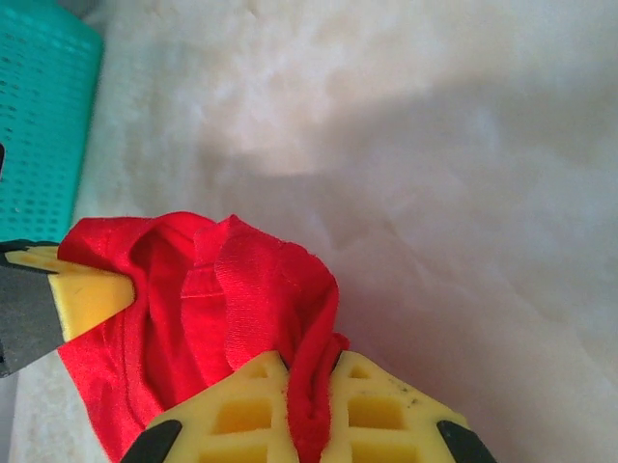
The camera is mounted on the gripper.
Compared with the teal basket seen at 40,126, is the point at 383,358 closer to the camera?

Yes.

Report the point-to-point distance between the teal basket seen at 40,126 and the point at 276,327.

The actual distance between the teal basket seen at 40,126 and the point at 276,327 is close to 434 mm.

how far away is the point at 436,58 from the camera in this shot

Looking through the camera, the point at 436,58 is about 152 mm away.

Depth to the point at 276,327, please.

Judging by eye, the point at 276,327 is 91 mm from the camera.

